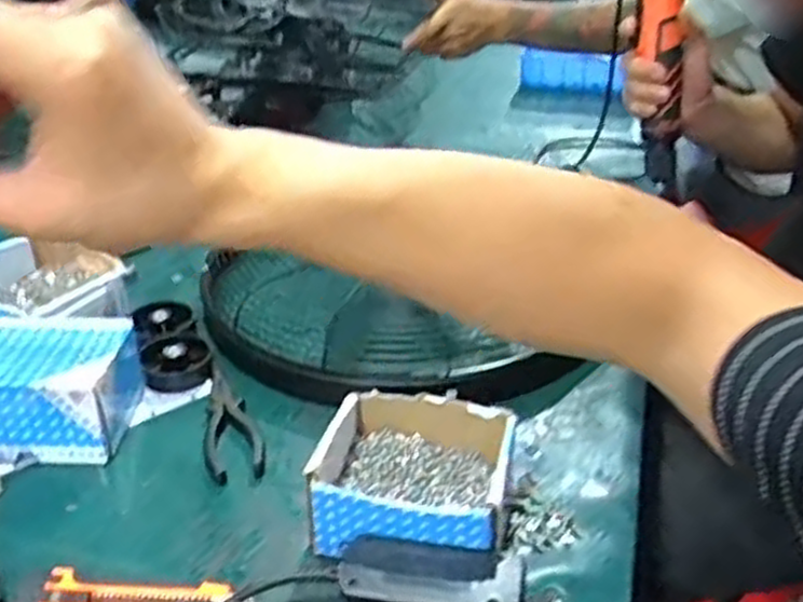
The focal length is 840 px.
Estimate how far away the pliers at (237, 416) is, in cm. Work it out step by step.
Opposite edges: (217, 363), (217, 484)
Real span across the view ≈ 10.6 cm
Span in the image = 484 − 363 = 121 px
Depth = focal length × real span ÷ span in the image = 840 × 10.6 ÷ 121 = 73.6 cm
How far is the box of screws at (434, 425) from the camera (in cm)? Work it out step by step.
Opposite edges: (304, 470), (509, 470)
Real span across the view ≈ 15.1 cm
Span in the image = 509 − 304 = 205 px
Depth = focal length × real span ÷ span in the image = 840 × 15.1 ÷ 205 = 61.9 cm
